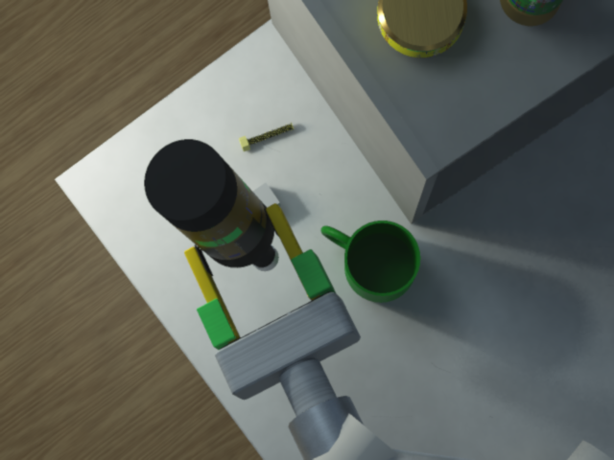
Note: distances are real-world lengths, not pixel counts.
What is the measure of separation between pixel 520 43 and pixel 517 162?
13.35 inches

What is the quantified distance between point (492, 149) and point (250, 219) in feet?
1.452

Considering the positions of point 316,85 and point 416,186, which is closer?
point 416,186

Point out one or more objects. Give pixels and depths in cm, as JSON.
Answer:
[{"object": "bottle", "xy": [210, 205], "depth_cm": 130.6}, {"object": "bolt", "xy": [263, 136], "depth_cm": 175.3}]

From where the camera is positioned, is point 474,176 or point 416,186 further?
point 474,176

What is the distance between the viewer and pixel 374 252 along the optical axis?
1739 millimetres

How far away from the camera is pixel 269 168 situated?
1.759 m

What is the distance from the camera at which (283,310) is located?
1737mm

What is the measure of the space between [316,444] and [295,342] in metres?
0.099

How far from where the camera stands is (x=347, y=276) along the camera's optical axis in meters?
1.676

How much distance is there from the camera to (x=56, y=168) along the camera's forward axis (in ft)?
8.153

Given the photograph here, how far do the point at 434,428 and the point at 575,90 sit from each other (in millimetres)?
432

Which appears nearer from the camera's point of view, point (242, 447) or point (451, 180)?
point (451, 180)

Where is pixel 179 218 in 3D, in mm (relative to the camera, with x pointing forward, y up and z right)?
(1309, 10, -113)

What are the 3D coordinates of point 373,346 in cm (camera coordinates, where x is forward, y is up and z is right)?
(172.9, -13.6, 7.8)

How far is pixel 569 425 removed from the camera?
1.711 metres

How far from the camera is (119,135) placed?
1.768m

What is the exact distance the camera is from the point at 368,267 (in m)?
1.736
